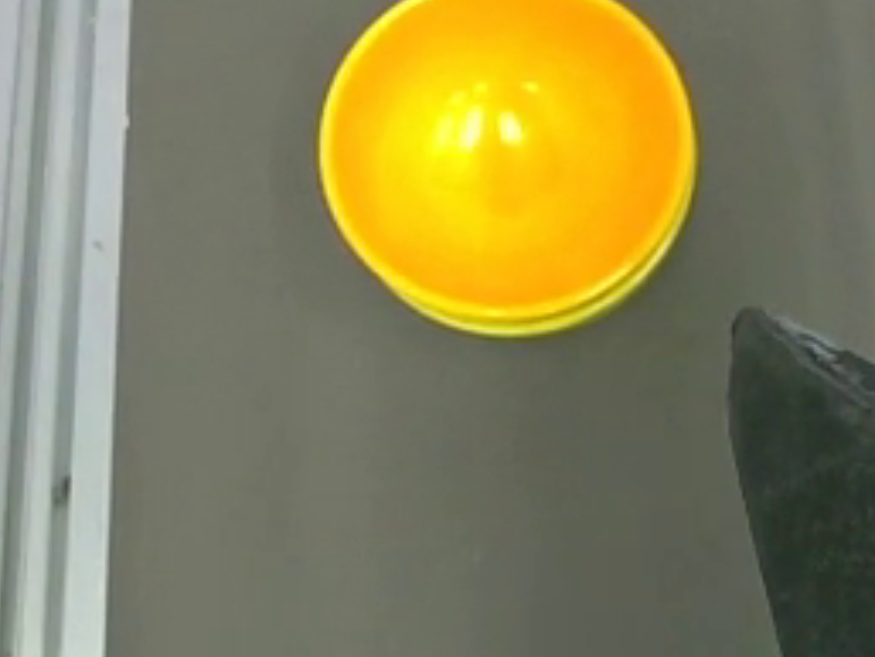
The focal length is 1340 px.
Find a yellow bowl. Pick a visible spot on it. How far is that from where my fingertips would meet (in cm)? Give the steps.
Where the fingertips would meet: at (336, 340), depth ≈ 14.9 cm
Yellow bowl: at (508, 124), depth ≈ 43.1 cm
Forward = object depth - fingertip depth = 43.1 - 14.9 = 28.2 cm
Right of the fingertips ≈ 5.8 cm
Down from the fingertips ≈ -3.4 cm
Total distance = √(forward² + right² + down²) = √(28.2² + 5.8² + (-3.4)²) = 29.0 cm
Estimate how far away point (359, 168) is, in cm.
41.7
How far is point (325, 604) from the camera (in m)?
0.454
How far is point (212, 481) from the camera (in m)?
0.483
